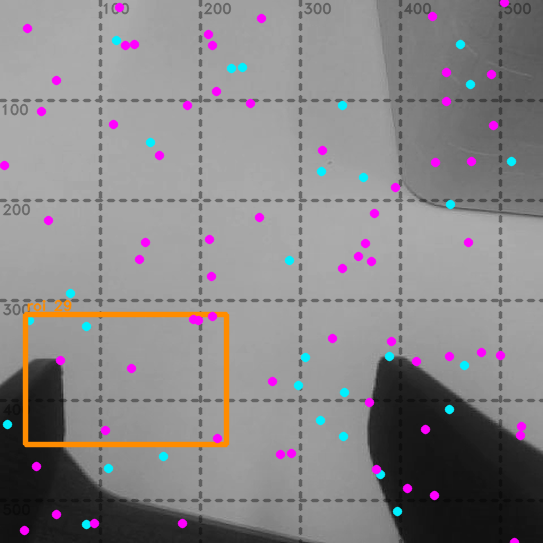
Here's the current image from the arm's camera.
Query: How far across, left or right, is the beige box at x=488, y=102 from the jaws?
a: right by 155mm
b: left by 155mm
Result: a
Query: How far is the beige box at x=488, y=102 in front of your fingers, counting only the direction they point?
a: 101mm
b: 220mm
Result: b
